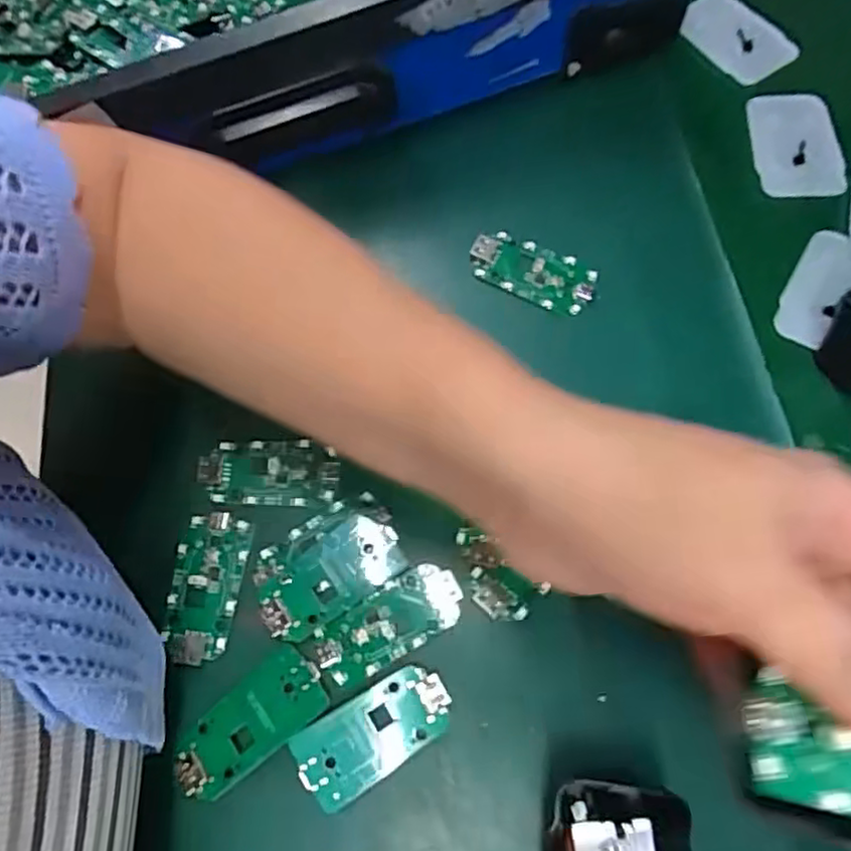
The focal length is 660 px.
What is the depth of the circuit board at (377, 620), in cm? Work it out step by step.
Endpoints: (319, 669), (457, 581)
Real size ~ 6.9 cm
Size in the image = sqrt((457 - 319)**2 + (669 - 581)**2) = 164 px
Depth = focal length * real size / size in the image = 660 * 6.9 / 164 = 27.8 cm
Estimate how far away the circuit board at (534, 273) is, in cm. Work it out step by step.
Endpoints: (469, 249), (595, 297)
Real size ~ 6.8 cm
Size in the image = sqrt((595 - 469)**2 + (297 - 249)**2) = 135 px
Depth = focal length * real size / size in the image = 660 * 6.8 / 135 = 33.2 cm
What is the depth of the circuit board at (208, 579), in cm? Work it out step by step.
Endpoints: (224, 511), (183, 665)
Real size ~ 7.0 cm
Size in the image = sqrt((224 - 183)**2 + (665 - 511)**2) = 159 px
Depth = focal length * real size / size in the image = 660 * 7.0 / 159 = 29.1 cm
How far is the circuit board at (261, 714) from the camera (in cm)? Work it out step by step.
Endpoints: (177, 784), (316, 667)
Real size ~ 7.3 cm
Size in the image = sqrt((316 - 177)**2 + (784 - 667)**2) = 182 px
Depth = focal length * real size / size in the image = 660 * 7.3 / 182 = 26.5 cm
